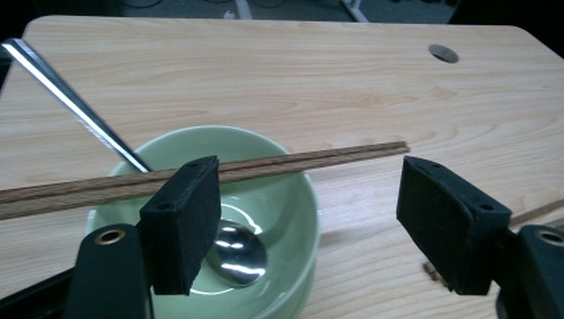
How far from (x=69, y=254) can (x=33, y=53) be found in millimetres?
131

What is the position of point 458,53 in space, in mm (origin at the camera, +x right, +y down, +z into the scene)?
(280, -169, 456)

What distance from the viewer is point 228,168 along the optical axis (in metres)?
0.168

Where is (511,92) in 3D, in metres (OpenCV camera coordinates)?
(0.332, -0.098, 0.414)

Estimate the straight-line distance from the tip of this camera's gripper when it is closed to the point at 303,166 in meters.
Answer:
0.065

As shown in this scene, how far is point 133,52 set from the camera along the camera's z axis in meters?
0.327

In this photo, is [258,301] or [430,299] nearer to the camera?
[258,301]

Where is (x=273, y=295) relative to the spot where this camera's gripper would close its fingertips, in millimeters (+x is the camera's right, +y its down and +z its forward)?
(-14, 66, 43)

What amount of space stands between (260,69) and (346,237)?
21.9 cm

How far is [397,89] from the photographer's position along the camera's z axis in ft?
1.214

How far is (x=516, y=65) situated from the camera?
1.534 feet

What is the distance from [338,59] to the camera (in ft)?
1.273

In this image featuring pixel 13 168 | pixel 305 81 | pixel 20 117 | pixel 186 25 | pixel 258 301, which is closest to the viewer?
pixel 258 301

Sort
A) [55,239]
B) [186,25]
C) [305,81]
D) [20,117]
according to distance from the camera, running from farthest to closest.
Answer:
[186,25]
[305,81]
[20,117]
[55,239]

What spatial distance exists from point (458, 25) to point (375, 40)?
0.206 m

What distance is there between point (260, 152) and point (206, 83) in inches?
6.32

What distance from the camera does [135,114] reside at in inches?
10.82

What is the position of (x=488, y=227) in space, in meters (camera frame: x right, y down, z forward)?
(0.047, 0.016, 0.066)

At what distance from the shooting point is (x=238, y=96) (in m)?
0.314

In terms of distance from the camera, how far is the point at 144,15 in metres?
1.447

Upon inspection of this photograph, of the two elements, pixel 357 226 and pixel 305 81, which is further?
pixel 305 81

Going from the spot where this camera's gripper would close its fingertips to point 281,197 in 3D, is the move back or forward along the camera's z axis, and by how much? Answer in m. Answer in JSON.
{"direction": "forward", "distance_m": 0.087}

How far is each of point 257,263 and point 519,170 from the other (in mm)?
314

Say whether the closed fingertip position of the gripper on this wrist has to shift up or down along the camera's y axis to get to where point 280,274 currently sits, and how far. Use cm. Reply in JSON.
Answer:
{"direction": "down", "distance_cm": 6.4}

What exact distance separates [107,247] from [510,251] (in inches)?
3.46

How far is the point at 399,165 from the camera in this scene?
0.293m

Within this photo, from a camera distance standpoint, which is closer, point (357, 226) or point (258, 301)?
point (258, 301)
